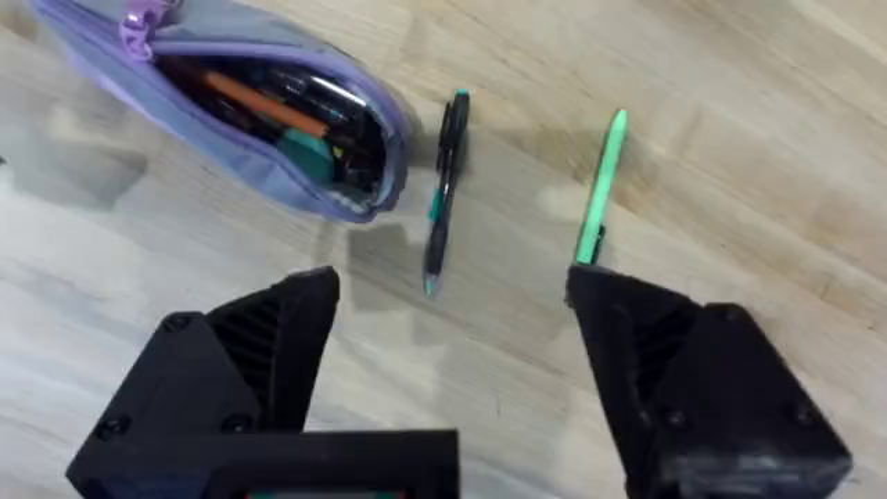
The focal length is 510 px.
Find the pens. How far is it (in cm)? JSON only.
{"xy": [444, 187], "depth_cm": 35.5}
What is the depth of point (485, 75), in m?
0.351
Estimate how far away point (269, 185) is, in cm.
27.2
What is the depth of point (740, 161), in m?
0.374
